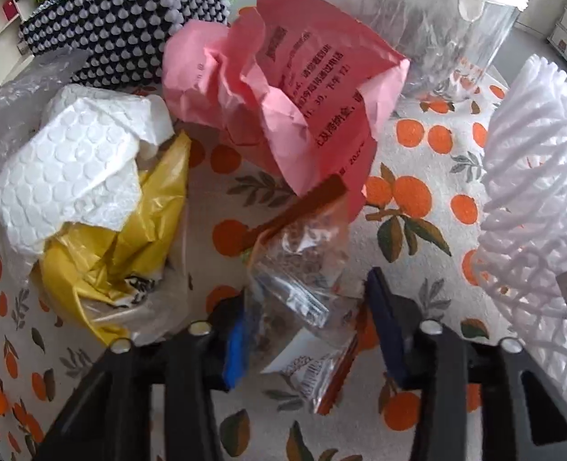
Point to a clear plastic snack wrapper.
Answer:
(301, 276)

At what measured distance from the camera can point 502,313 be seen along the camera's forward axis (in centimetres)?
9.8

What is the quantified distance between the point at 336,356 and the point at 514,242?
0.279ft

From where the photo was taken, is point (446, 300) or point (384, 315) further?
point (446, 300)

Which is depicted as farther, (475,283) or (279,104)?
(475,283)

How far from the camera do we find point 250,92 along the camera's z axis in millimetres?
97

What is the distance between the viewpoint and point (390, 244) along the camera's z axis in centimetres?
13.7

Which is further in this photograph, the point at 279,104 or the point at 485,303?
the point at 485,303

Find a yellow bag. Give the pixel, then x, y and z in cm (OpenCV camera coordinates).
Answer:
[133, 240], at (-6.8, 0.5, 11.3)

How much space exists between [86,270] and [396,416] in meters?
0.157

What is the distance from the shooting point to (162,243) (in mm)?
121

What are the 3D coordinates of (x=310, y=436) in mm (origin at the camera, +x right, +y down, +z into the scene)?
(9, 98, 105)

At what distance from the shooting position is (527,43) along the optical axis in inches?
36.52

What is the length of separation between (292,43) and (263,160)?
0.210ft

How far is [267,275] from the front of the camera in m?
0.096

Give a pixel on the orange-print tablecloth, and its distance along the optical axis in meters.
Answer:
[424, 194], 0.145 meters

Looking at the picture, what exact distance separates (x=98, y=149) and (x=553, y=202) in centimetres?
17.1

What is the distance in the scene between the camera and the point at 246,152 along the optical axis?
122mm

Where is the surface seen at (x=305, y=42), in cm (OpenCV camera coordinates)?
(0.9, -9.2, 11.4)

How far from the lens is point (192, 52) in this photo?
0.368 ft

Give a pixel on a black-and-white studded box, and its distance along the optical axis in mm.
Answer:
(133,13), 127 mm
